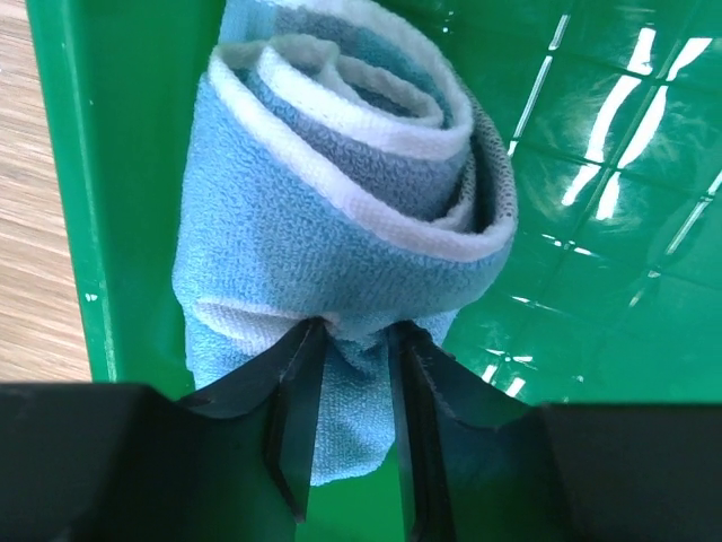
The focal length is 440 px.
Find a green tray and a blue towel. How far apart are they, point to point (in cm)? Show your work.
Green tray: pixel (600, 93), depth ≈ 12.1 cm
Blue towel: pixel (350, 198), depth ≈ 9.4 cm
Difference in the image plane ≈ 7.6 cm
Depth difference = 12.1 − 9.4 = 2.7 cm
Total distance = √(difference in the image plane² + depth difference²) = √(7.6² + 2.7²) = 8.1 cm
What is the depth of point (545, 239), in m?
0.14
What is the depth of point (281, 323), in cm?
12.2
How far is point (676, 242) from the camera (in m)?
0.14
